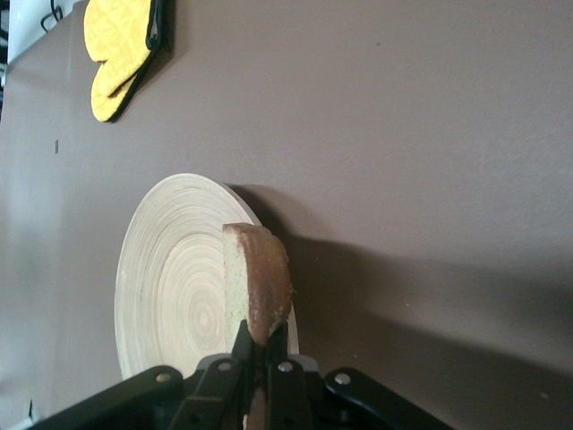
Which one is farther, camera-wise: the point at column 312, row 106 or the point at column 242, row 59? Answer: The point at column 242, row 59, it's more distant.
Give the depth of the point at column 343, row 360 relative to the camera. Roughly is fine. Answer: Estimated at 257 mm.
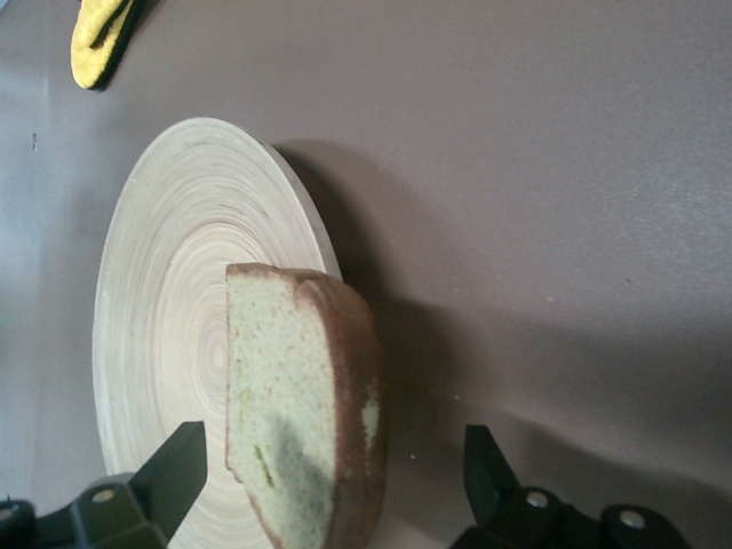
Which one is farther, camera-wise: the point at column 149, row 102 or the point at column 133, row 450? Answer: The point at column 149, row 102, it's more distant.
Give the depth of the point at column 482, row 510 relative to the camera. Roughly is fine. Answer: Estimated at 126 mm.
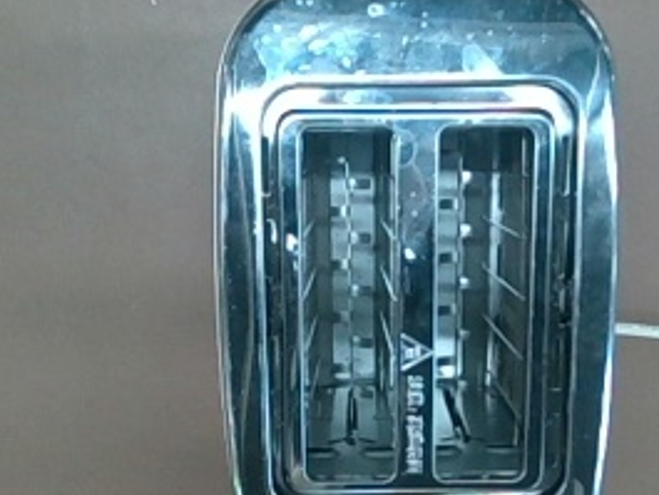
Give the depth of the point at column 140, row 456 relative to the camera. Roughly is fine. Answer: Estimated at 564 mm.
